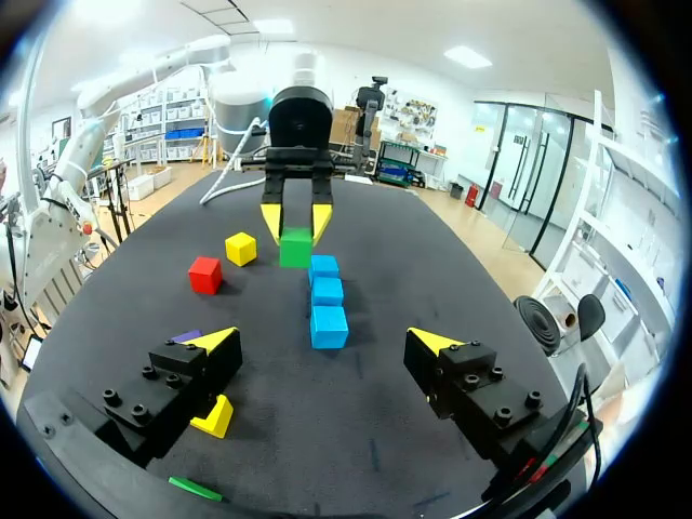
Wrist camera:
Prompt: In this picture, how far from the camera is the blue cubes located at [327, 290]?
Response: It's 23.2 cm away.

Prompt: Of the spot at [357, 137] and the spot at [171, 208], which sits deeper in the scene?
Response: The spot at [357, 137], it's more distant.

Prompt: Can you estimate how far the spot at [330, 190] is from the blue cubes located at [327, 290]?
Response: Roughly 10.4 cm.

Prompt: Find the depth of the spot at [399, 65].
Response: About 313.3 cm.

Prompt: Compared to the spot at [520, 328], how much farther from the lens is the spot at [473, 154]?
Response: 362.7 cm, approximately.

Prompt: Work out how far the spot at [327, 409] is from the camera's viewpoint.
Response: Looks like 15.2 cm.

